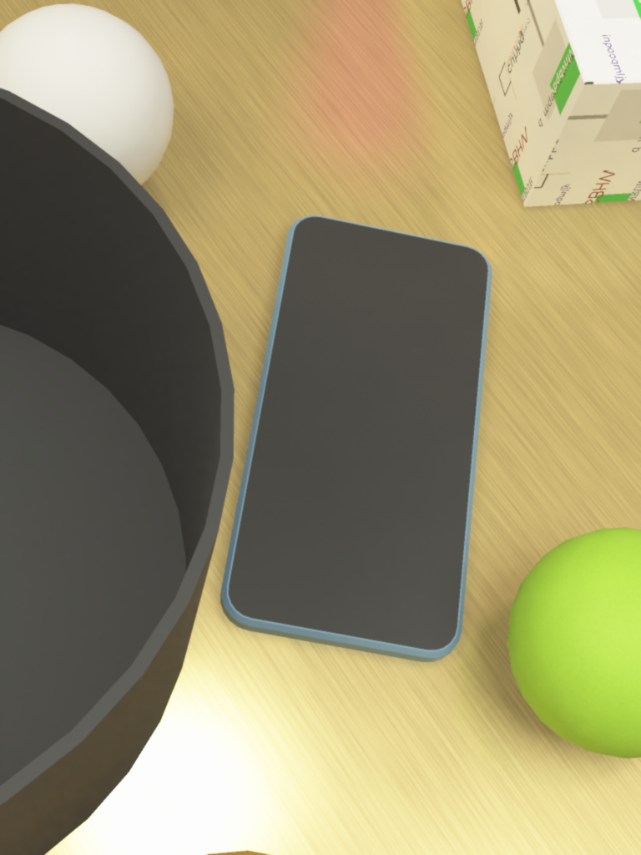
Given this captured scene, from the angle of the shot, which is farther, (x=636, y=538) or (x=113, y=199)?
(x=636, y=538)

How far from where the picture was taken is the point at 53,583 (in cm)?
35.5

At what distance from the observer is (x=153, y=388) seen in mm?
350

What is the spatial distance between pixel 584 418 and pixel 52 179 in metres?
0.20

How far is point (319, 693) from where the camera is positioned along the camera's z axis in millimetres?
356

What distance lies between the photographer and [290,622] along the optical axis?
1.169ft

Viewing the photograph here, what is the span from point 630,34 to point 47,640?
27.8cm

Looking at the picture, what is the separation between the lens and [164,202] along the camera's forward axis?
1.406 feet

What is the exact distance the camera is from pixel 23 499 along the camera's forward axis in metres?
0.37

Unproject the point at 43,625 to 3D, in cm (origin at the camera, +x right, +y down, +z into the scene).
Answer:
(-8.2, 5.9, 34.9)

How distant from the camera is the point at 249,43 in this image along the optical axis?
0.47 metres

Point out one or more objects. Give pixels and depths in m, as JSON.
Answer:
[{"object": "phone", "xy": [363, 444], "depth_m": 0.387}]

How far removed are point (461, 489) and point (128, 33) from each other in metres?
0.18

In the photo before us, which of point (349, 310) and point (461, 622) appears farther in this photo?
point (349, 310)

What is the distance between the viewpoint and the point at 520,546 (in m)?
0.39

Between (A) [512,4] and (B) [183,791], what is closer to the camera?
(B) [183,791]

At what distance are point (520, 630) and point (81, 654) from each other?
128 millimetres

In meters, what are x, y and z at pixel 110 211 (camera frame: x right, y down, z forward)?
(-0.054, -0.056, 0.305)
